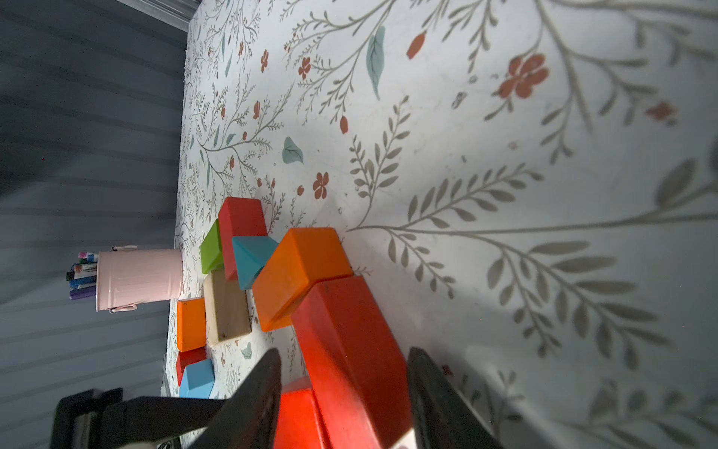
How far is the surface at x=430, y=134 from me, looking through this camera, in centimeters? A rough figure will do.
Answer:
10 centimeters
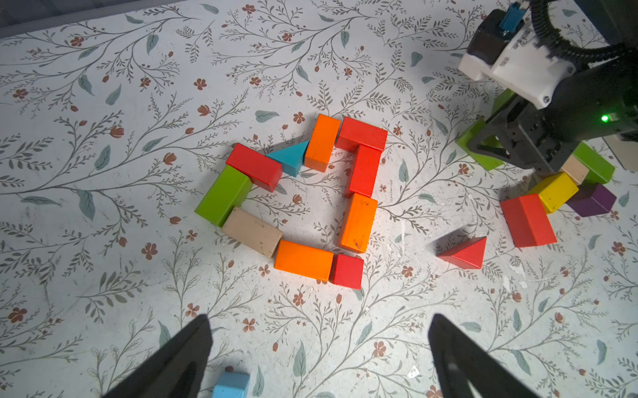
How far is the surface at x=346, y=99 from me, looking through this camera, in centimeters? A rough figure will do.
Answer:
33 centimeters
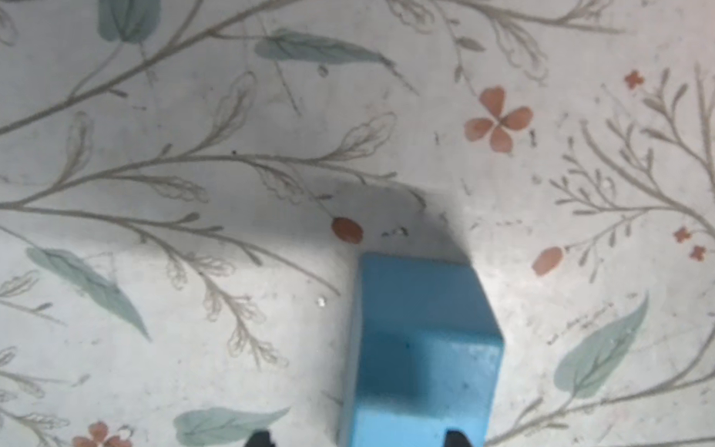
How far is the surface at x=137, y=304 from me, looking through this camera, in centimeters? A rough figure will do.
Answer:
13 centimeters
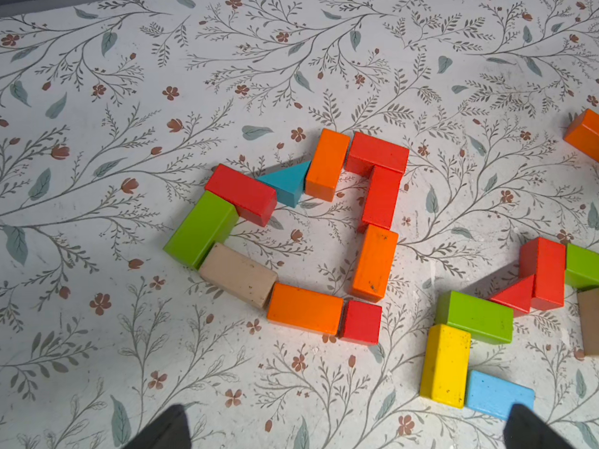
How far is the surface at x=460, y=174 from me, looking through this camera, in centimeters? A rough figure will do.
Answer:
35 centimeters
